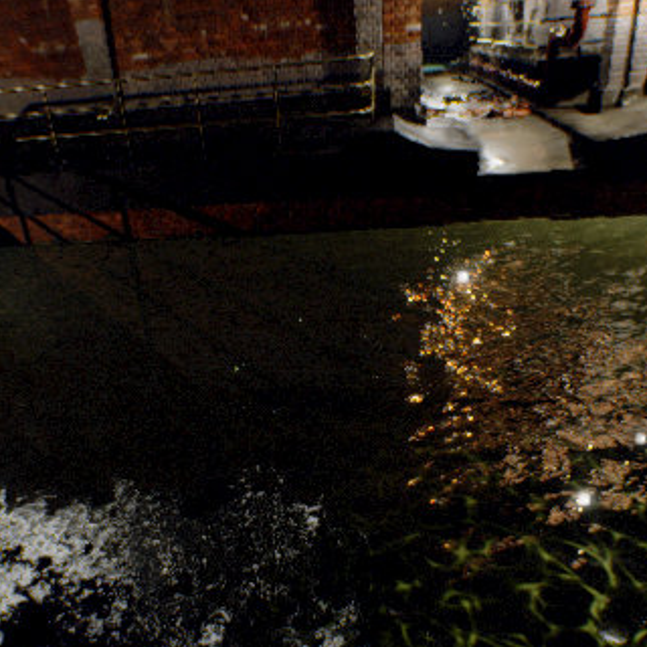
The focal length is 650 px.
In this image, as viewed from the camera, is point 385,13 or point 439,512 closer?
point 439,512

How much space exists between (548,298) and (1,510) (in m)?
9.94

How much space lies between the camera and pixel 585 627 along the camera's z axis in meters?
8.19

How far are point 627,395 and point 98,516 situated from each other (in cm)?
939

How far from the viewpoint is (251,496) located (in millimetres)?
10615

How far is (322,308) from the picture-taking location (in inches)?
456

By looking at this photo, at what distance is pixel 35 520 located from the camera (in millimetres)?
10245

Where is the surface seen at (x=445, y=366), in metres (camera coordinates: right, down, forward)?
(2.18, 0.86, 11.83)

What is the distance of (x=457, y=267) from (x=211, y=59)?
19.5ft

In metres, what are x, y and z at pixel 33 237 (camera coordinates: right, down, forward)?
(-5.22, -1.48, 11.52)

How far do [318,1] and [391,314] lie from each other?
5.55m

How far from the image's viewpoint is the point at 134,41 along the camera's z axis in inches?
484

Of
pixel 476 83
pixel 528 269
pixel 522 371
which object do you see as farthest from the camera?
pixel 476 83

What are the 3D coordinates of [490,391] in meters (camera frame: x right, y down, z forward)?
(2.97, 1.29, 11.78)

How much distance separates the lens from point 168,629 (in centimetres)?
843

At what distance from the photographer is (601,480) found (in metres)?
10.5

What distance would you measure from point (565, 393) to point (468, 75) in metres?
17.9

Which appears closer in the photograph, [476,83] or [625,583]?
[625,583]

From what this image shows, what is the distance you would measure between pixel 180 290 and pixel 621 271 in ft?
24.4

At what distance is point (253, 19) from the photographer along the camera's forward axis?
39.4ft

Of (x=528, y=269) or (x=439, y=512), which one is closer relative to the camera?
(x=439, y=512)

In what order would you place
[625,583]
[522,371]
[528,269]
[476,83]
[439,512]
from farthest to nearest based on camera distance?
[476,83], [522,371], [528,269], [439,512], [625,583]

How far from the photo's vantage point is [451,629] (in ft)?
26.9
